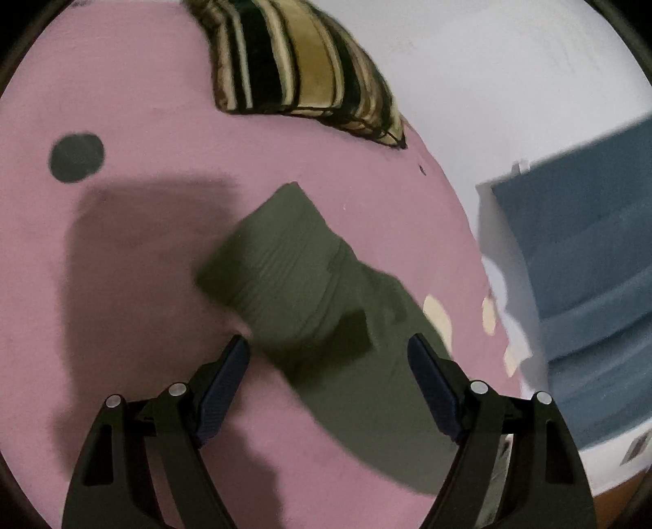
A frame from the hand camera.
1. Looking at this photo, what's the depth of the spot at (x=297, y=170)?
188 mm
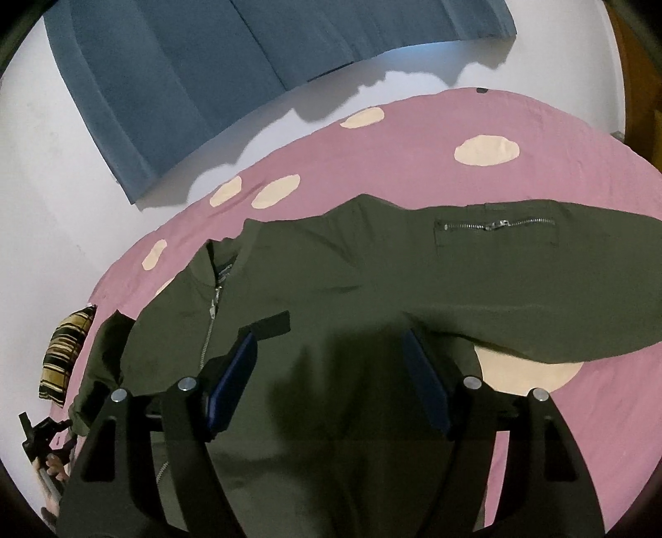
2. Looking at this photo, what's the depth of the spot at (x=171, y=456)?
41 mm
